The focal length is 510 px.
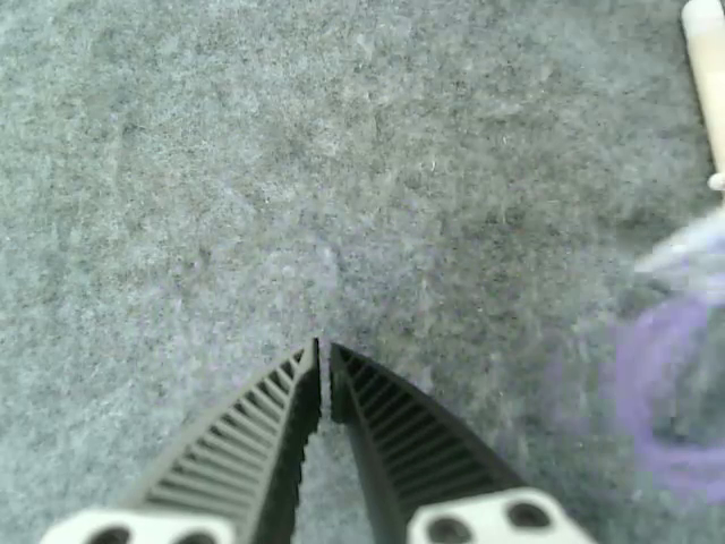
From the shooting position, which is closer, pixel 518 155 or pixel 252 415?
pixel 252 415

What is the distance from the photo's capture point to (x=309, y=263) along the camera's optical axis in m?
0.162

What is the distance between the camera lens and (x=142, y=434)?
150 mm

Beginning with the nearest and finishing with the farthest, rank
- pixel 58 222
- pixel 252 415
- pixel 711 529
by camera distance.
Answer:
pixel 252 415, pixel 711 529, pixel 58 222

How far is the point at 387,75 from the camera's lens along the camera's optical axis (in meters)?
0.178

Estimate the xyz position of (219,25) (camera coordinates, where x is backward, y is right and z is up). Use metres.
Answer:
(-0.185, -0.051, 0.089)

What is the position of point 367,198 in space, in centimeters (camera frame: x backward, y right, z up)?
(-16.6, 0.2, 2.4)

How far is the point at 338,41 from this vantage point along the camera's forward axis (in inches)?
7.17

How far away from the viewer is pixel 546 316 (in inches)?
6.09

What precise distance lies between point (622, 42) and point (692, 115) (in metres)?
0.035

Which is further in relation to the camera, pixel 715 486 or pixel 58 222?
pixel 58 222

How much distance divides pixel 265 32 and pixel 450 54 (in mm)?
66

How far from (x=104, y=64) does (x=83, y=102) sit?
0.016 metres

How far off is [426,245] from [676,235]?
77mm

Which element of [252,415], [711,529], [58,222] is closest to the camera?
[252,415]

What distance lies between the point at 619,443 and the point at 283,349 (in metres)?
0.100

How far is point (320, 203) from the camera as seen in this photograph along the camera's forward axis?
16.7 centimetres

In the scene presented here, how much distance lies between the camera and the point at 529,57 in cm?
17.8

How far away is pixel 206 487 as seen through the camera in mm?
82

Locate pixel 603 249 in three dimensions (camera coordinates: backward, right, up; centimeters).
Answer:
(-15.9, 7.6, 0.7)

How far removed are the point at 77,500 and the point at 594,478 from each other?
146 mm

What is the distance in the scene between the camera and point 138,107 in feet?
0.583
